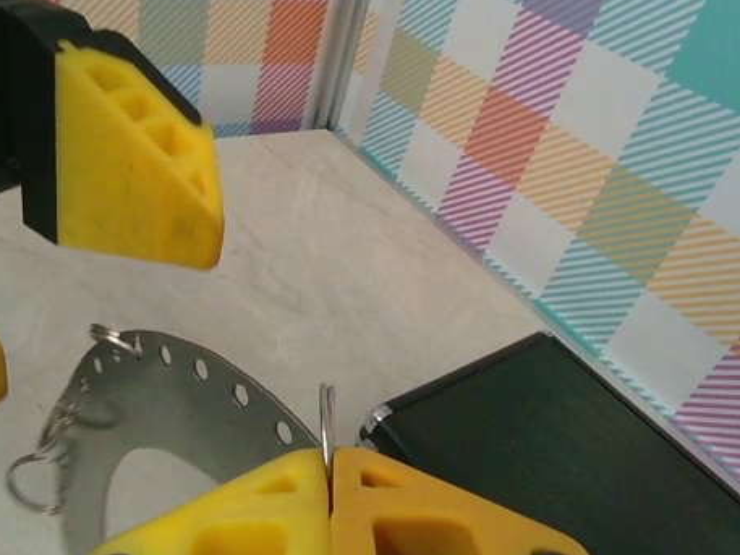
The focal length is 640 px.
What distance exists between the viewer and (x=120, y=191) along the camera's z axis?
0.158 metres

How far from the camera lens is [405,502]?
2.99 inches

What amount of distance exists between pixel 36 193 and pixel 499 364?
394 mm

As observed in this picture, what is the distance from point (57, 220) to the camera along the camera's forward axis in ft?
0.576

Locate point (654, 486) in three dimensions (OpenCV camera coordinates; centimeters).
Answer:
(19.2, 14.1, 45.1)

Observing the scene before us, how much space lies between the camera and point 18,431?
416mm

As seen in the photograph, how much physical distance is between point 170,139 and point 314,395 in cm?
38.1

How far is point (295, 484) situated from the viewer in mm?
82

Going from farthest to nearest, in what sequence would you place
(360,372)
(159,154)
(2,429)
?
(360,372) → (2,429) → (159,154)

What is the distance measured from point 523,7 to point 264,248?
0.372 metres

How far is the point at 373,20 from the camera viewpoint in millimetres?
847

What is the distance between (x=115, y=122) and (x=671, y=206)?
0.561 metres

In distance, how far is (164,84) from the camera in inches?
6.44

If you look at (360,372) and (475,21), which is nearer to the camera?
(360,372)

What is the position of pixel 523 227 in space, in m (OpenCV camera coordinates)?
(0.171, -0.057, 0.727)

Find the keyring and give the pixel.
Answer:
(327,424)

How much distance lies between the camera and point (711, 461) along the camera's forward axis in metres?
0.607

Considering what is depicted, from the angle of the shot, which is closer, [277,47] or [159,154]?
[159,154]
